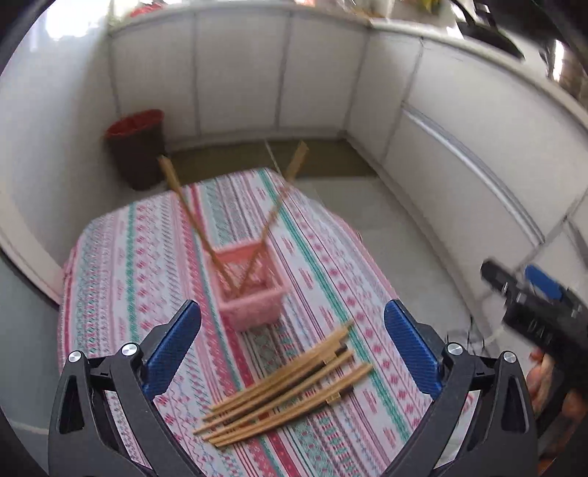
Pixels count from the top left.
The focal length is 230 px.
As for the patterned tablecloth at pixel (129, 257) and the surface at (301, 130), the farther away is the surface at (301, 130).
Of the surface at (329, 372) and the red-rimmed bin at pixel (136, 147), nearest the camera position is the surface at (329, 372).
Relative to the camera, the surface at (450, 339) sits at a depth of 550 millimetres.
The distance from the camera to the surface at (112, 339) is 233 millimetres.
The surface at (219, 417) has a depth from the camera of 206 millimetres.
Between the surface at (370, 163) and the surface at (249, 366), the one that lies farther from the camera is the surface at (370, 163).
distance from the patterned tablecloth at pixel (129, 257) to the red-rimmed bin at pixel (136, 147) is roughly 580 millimetres
